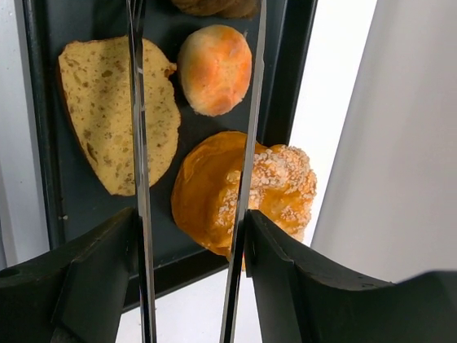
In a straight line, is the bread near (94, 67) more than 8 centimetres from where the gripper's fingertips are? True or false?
True

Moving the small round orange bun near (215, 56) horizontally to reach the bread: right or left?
Left

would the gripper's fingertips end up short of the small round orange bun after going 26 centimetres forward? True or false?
False

